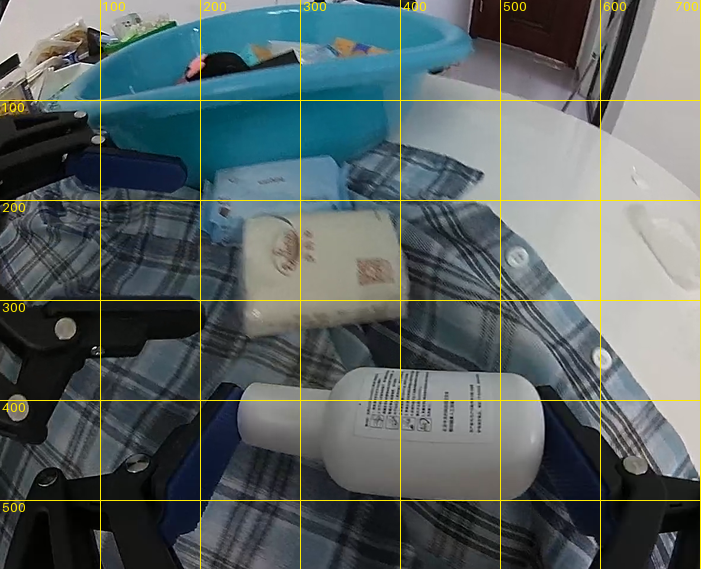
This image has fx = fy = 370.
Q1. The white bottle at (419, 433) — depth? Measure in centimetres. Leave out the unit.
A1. 8.4

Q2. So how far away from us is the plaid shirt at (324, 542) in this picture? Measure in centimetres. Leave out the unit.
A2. 11.0

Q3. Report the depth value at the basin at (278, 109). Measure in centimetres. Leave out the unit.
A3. 17.5

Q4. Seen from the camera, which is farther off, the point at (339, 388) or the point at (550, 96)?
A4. point at (550, 96)

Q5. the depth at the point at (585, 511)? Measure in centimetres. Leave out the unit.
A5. 5.8

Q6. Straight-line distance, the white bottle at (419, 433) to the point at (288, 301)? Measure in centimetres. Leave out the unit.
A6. 8.8

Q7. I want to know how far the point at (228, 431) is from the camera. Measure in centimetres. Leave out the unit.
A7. 9.9

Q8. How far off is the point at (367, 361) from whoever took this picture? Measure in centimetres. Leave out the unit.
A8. 15.9

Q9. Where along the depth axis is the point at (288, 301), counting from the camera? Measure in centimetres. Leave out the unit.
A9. 15.5

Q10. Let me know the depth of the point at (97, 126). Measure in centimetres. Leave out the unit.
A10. 14.6

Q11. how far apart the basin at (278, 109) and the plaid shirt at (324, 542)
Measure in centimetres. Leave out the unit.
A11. 20.0

